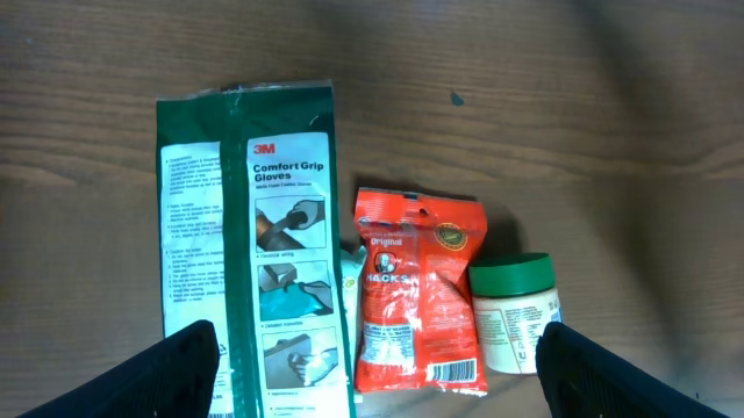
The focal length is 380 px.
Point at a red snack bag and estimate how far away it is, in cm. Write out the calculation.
Position in the image: (422, 231)
Endpoints: (420, 195), (420, 387)
Apparent span = 387 − 195 = 192 px
Physical span ≈ 15.3 cm
Depth = focal length × physical span / apparent span = 380 × 15.3 / 192 = 30.3 cm
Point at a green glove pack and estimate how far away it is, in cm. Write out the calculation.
Position in the image: (247, 139)
Endpoints: (162, 262), (338, 248)
Apparent span = √((338 − 162)² + (262 − 248)²) = 177 px
Physical span ≈ 13.0 cm
Depth = focal length × physical span / apparent span = 380 × 13.0 / 177 = 27.9 cm
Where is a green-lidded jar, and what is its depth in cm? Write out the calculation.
Position in the image: (513, 279)
Endpoints: (476, 320), (560, 308)
Apparent span = √((560 − 476)² + (320 − 308)²) = 85 px
Physical span ≈ 6.3 cm
Depth = focal length × physical span / apparent span = 380 × 6.3 / 85 = 28.2 cm
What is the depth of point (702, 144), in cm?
41.0
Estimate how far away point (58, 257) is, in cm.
27.3
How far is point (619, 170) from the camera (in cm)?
38.3
